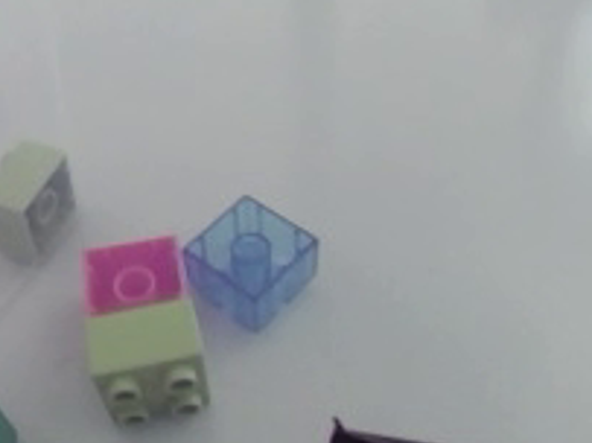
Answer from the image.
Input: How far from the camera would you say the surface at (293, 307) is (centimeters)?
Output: The camera is 22.0 centimeters from the surface at (293, 307).
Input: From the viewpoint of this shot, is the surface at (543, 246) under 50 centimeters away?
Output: Yes.
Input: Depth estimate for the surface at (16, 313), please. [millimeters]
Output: Looks like 215 millimeters.
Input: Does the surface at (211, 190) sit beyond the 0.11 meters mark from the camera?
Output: Yes.
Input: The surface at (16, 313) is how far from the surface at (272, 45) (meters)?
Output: Around 0.182 meters.
